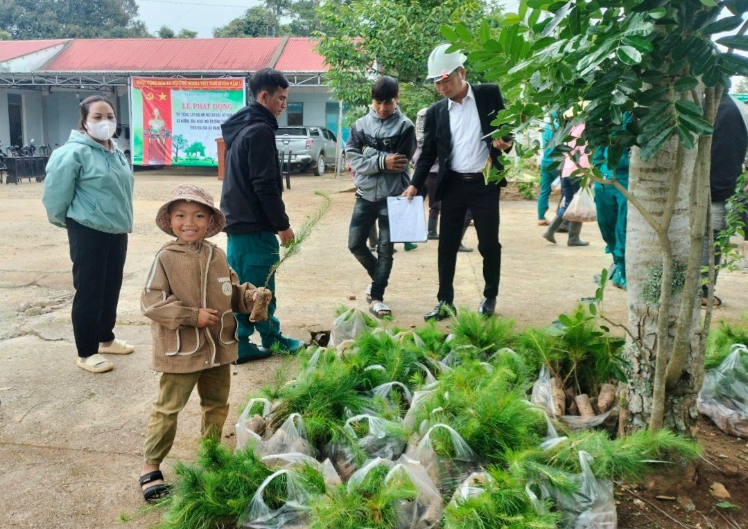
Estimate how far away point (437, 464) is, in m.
2.594
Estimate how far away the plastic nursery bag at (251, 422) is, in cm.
298.4
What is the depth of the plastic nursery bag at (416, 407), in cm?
294.7
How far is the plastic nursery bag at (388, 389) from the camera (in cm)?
322.5
